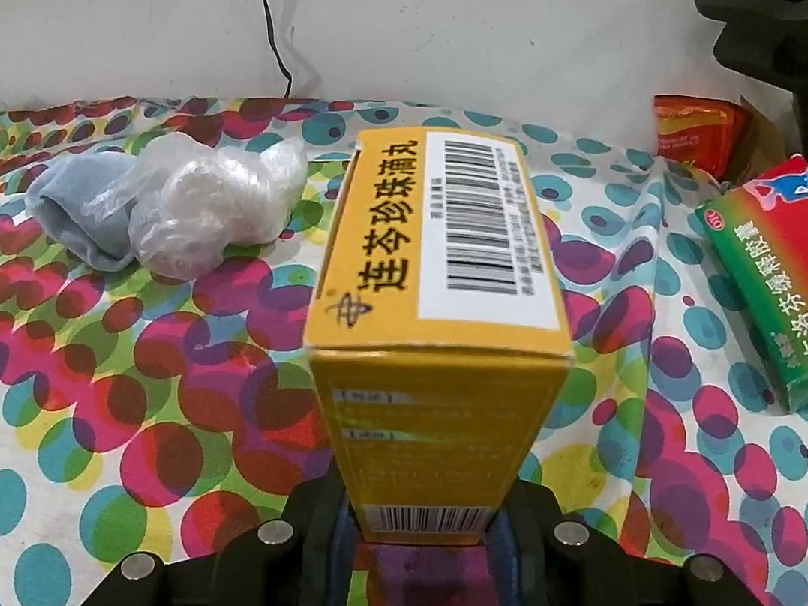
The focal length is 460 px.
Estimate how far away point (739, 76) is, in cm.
22.2
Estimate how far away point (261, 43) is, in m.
0.241
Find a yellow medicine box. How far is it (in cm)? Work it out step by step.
Pixel: (436, 328)
Edge pixels: (310, 360), (561, 308)
Size in the image = √((561 − 310)² + (360 − 308)²) = 256 px
Actual size ≈ 2.9 cm
Depth = focal length × actual size / size in the image = 460 × 2.9 / 256 = 5.2 cm
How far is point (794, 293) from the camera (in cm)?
14.5
